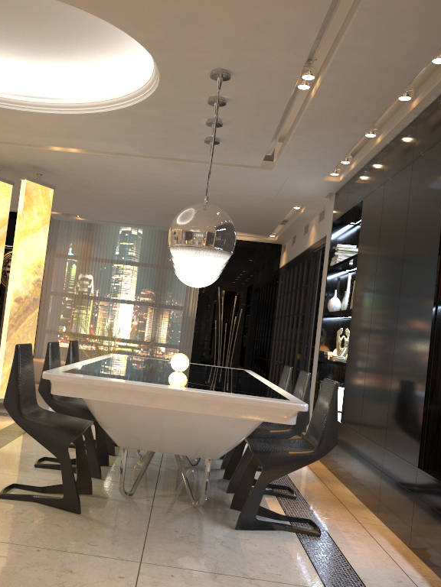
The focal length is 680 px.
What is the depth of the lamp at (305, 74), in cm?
424.4
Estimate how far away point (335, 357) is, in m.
6.590
